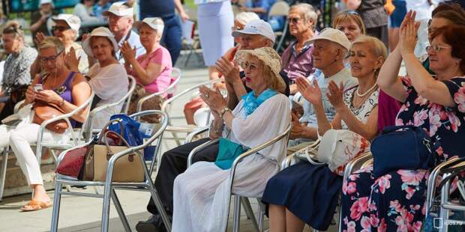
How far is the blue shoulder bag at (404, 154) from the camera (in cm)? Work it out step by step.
Edges: (370, 148), (436, 148)
True size ≈ 31.5 cm
Apparent size = 436 − 370 = 66 px
Focal length ≈ 1520 px
Distance from the camera = focal length × true size ÷ apparent size = 1520 × 31.5 ÷ 66 = 725.5 cm
